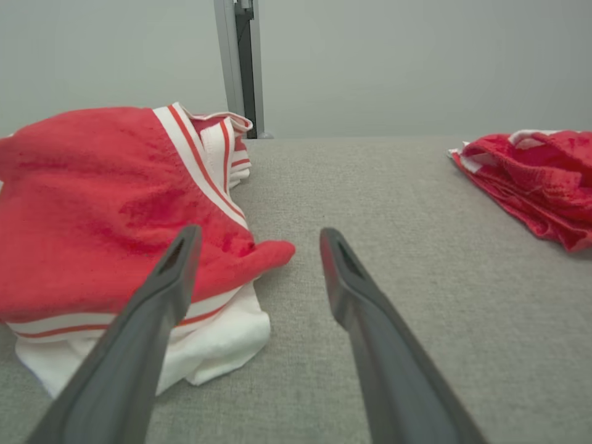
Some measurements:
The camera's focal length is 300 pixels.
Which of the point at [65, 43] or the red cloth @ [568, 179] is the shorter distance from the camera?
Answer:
The red cloth @ [568, 179] is closest.
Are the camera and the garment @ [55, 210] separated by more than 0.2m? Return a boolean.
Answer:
false
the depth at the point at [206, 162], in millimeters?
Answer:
About 173mm.
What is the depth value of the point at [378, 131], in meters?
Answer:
About 0.683m.
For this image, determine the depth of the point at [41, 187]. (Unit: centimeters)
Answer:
About 11.7cm.
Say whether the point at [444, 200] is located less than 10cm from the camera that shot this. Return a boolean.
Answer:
false
